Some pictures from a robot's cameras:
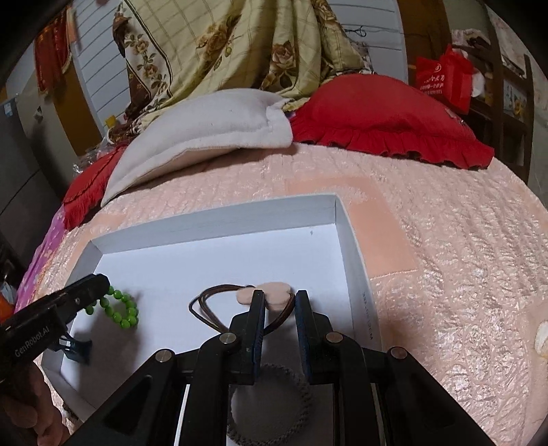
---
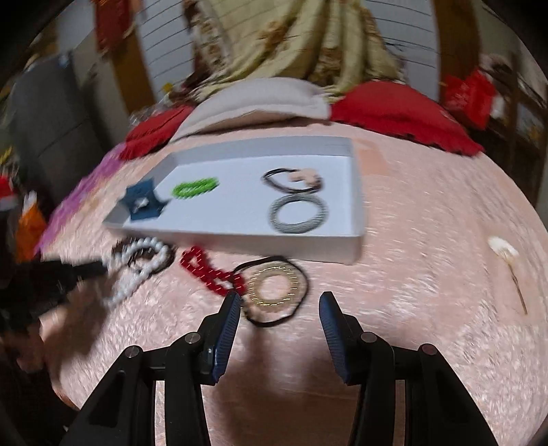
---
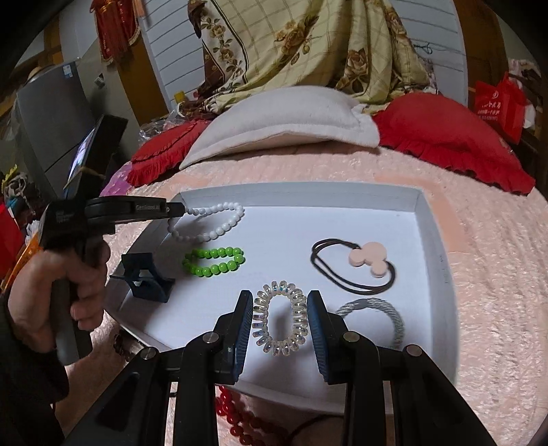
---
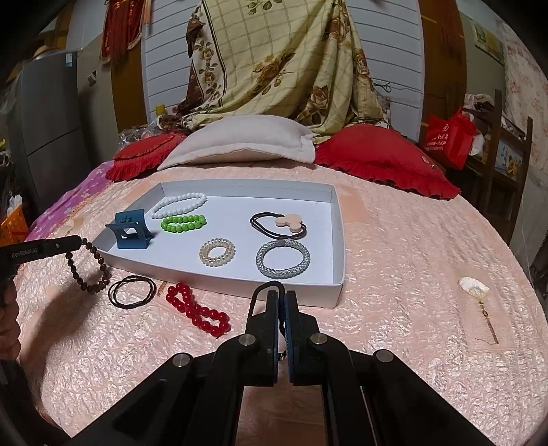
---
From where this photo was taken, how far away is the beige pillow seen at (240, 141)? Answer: 45.6 centimetres.
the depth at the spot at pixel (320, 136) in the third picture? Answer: 31.2 centimetres.
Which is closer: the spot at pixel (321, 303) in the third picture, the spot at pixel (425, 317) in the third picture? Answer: The spot at pixel (321, 303) in the third picture.
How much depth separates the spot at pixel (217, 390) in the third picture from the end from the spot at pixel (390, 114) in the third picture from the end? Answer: 23.2 centimetres.
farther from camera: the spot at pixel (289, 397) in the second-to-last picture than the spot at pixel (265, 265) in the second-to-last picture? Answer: No.
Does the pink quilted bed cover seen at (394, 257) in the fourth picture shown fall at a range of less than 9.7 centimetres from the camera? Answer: No.
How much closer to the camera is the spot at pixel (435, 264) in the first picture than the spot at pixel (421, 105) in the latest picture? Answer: 68.0 centimetres.
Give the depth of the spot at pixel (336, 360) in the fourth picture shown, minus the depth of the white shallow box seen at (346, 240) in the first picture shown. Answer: -8.5 centimetres.
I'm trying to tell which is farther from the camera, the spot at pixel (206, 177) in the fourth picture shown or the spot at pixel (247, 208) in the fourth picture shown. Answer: The spot at pixel (206, 177) in the fourth picture shown.
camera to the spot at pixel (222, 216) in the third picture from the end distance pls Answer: 23.5 centimetres.
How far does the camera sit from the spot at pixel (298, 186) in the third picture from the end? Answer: 25.2 centimetres.
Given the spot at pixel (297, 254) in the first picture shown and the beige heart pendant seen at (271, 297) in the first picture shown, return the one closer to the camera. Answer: The beige heart pendant seen at (271, 297) in the first picture shown.
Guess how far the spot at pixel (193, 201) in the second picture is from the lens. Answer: 27.0 centimetres.
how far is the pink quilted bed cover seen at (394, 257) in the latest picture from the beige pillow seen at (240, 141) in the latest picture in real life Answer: 41.4 centimetres.
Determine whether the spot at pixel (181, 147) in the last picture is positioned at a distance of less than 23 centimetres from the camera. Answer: No.
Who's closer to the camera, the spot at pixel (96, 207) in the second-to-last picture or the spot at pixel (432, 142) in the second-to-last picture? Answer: The spot at pixel (96, 207) in the second-to-last picture.
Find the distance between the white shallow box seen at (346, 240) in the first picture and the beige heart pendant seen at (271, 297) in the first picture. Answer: 6.8 centimetres.
